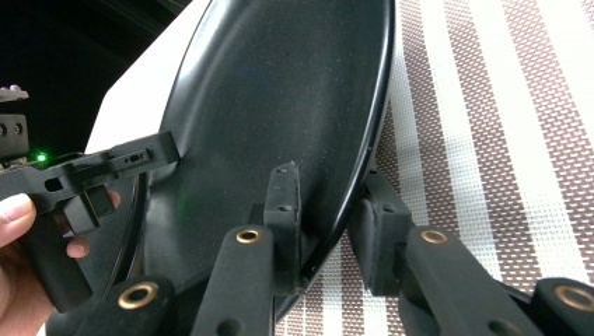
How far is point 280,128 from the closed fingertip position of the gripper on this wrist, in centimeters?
5.9

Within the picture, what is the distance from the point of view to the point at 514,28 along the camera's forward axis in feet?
0.430

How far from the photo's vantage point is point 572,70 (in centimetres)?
11.2

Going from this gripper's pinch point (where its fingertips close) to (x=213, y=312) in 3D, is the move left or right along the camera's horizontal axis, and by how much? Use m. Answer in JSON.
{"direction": "left", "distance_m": 0.022}

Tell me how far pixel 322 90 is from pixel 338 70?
16 millimetres

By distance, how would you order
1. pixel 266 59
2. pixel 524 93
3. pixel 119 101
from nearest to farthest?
pixel 524 93 → pixel 266 59 → pixel 119 101

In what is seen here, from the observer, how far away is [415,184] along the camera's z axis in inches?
5.50

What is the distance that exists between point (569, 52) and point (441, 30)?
0.056 m

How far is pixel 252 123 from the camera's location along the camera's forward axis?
184mm

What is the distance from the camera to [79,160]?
0.645ft

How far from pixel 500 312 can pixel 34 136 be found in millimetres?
1616

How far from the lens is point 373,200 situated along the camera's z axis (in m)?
0.076

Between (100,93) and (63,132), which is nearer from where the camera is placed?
(63,132)

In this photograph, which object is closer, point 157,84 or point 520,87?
point 520,87

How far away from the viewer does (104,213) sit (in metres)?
0.238

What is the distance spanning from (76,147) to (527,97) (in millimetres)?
1607

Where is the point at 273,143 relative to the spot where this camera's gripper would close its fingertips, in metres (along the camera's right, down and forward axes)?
(-0.021, -0.019, 0.051)

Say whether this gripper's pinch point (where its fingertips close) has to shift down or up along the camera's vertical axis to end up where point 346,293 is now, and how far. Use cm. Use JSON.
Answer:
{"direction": "down", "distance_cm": 5.3}

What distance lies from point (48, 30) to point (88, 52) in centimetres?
15.7

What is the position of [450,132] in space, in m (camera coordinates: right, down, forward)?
(0.069, -0.016, 0.136)

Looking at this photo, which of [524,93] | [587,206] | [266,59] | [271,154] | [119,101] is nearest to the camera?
[587,206]

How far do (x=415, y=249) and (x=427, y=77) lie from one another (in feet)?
0.377

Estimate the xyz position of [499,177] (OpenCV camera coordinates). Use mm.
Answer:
(79, 4, 118)

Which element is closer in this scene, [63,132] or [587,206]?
[587,206]

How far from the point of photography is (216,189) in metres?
0.190

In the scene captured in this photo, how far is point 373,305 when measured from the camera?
5.30 inches

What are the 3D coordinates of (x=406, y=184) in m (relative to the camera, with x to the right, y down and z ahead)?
(0.052, 0.008, 0.142)
